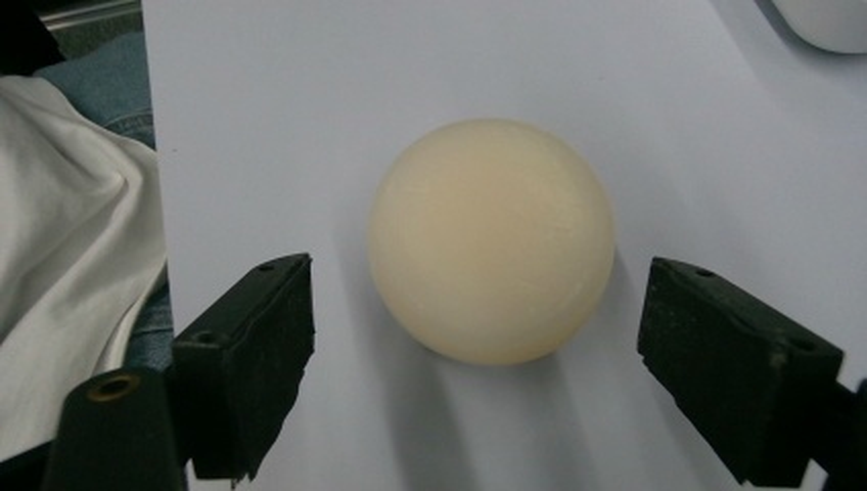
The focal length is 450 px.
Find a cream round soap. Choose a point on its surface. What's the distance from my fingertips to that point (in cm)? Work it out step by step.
Where the fingertips would meet: at (467, 271), depth ≈ 11.2 cm
Cream round soap: at (491, 224), depth ≈ 11.0 cm
Forward = object depth - fingertip depth = 11.0 - 11.2 = -0.2 cm
Right of the fingertips ≈ 0.6 cm
Down from the fingertips ≈ -1.2 cm
Straight-line distance = √(forward² + right² + down²) = √((-0.2)² + 0.6² + (-1.2)²) = 1.4 cm
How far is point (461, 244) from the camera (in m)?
0.109
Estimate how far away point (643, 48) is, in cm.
16.9
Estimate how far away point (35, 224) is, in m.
0.220
